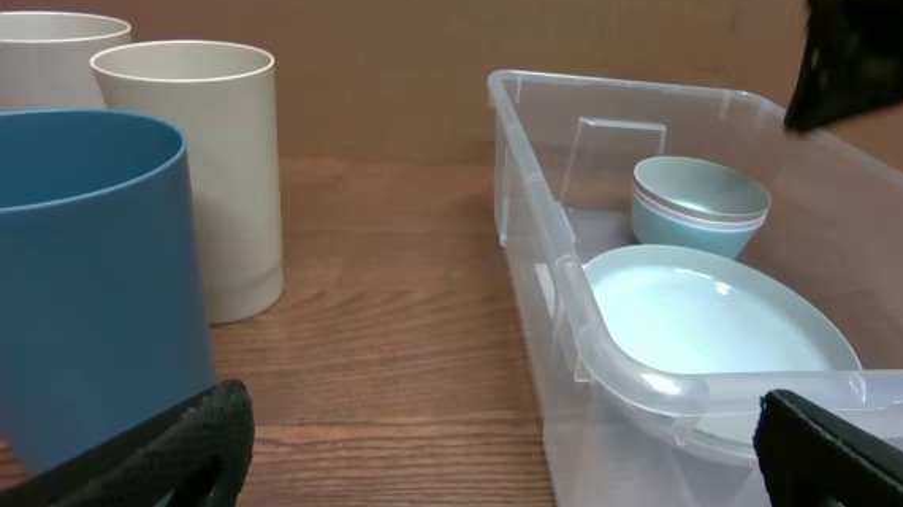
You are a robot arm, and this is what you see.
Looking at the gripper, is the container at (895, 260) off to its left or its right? Right
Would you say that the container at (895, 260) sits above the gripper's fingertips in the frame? Yes
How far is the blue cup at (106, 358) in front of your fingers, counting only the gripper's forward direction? 8.1 centimetres
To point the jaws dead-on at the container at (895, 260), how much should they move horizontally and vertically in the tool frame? Right 26.9 centimetres; down 10.5 centimetres
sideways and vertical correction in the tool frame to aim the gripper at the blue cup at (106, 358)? Left 15.2 centimetres; down 5.9 centimetres
